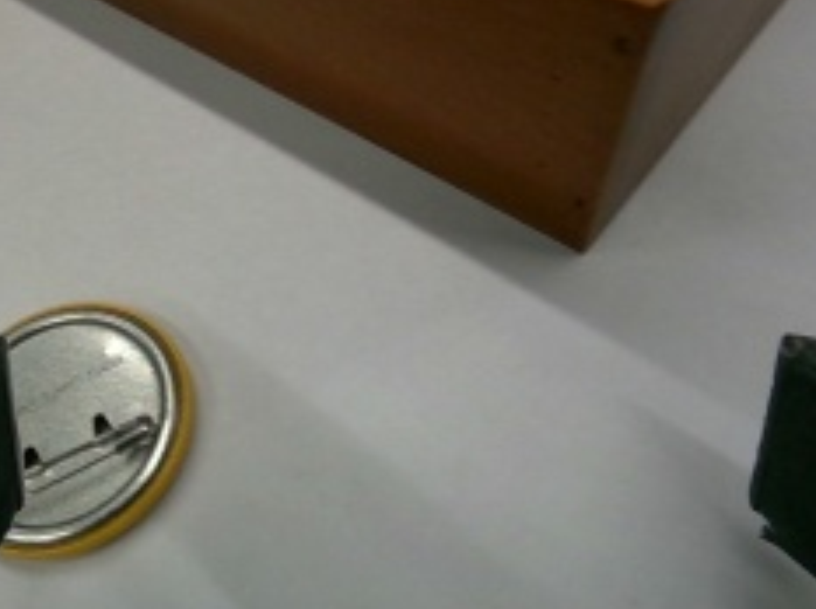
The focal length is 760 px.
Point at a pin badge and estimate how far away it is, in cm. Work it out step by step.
Pixel: (99, 383)
Edge pixels: (96, 549), (101, 307)
Apparent span = sqrt((101 - 96)**2 + (549 - 307)**2) = 242 px
Actual span ~ 4.1 cm
Depth = focal length * actual span / apparent span = 760 * 4.1 / 242 = 12.9 cm
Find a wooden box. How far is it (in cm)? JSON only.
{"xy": [513, 26], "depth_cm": 10.0}
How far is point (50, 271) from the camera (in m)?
0.143
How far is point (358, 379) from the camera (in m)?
0.122
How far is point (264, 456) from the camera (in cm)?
11.8
